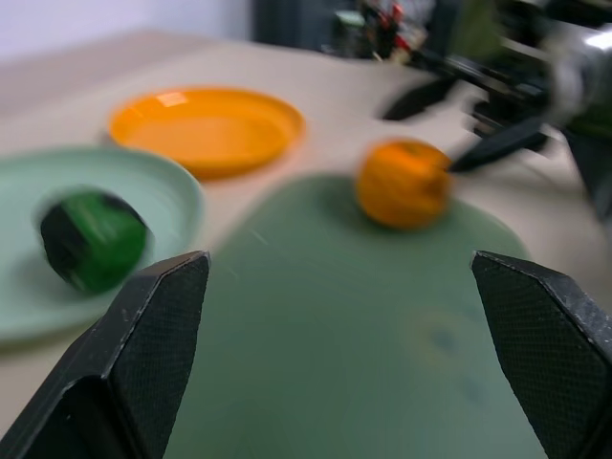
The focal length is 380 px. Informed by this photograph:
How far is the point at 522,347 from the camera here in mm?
79

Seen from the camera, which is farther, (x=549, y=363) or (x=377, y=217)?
(x=377, y=217)

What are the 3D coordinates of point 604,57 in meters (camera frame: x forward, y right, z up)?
(0.240, 0.193, 0.112)

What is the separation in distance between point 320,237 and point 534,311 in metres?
0.20

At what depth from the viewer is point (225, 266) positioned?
0.795ft

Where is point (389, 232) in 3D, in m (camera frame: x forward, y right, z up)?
(0.280, 0.062, -0.001)

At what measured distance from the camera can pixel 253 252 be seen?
254mm

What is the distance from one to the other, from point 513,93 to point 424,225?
113mm

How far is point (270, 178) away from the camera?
13.19 inches

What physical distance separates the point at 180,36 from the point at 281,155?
1.851 ft

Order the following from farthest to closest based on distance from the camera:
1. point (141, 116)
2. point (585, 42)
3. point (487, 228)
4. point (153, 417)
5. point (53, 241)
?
1. point (141, 116)
2. point (487, 228)
3. point (585, 42)
4. point (53, 241)
5. point (153, 417)

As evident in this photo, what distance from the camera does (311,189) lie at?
32.2cm

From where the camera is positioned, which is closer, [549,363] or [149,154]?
[549,363]

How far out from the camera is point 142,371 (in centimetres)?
6.3

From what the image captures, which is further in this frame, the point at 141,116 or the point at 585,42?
the point at 141,116

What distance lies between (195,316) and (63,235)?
0.14 m

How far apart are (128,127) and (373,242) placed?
0.28 m

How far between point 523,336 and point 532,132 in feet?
0.69

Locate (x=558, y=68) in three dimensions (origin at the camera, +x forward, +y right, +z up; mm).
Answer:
(237, 162, 104)

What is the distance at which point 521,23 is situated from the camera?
0.26 metres

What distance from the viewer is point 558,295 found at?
6.9 cm

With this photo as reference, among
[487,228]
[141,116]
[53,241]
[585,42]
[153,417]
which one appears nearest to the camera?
[153,417]

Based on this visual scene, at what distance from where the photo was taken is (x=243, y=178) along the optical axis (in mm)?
336
